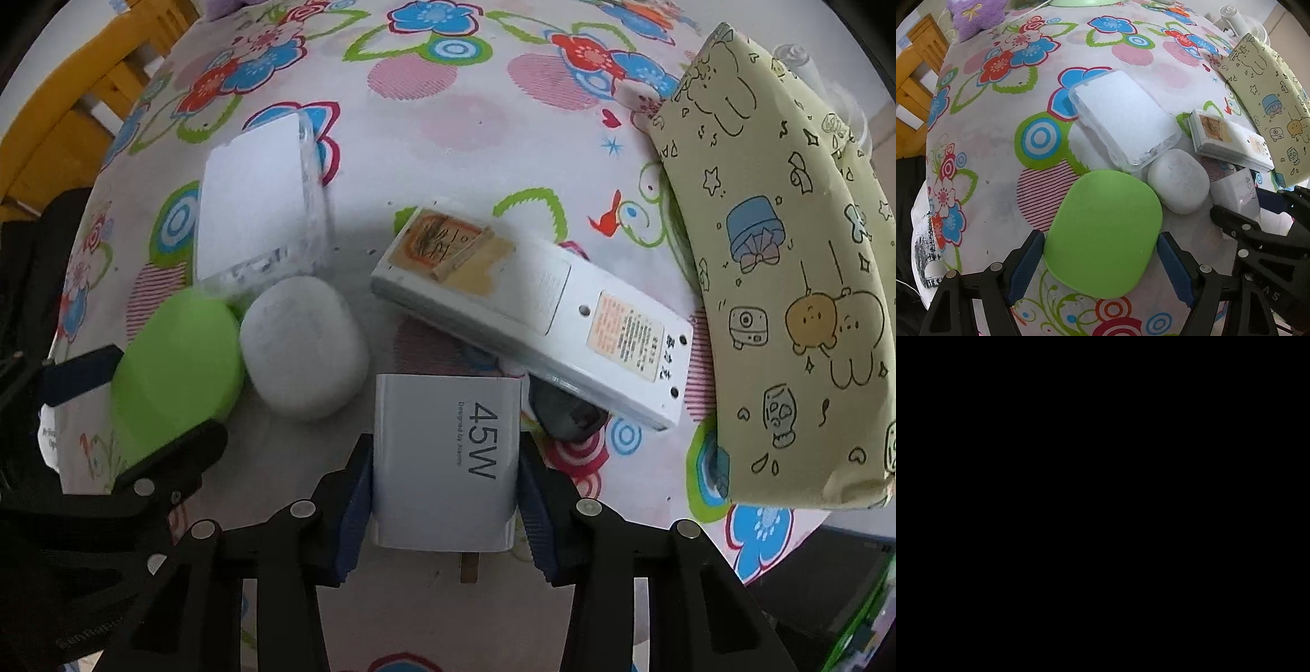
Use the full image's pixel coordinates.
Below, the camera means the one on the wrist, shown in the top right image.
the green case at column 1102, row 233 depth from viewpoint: 4.2 in
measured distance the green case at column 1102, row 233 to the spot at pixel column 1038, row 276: 2.6 in
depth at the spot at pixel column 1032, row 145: 5.6 in
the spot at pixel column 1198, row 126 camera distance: 5.4 in
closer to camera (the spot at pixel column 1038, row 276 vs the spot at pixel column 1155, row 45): The spot at pixel column 1038, row 276
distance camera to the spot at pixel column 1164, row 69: 7.2 in
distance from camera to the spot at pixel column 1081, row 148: 5.7 in
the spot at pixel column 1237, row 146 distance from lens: 5.1 in
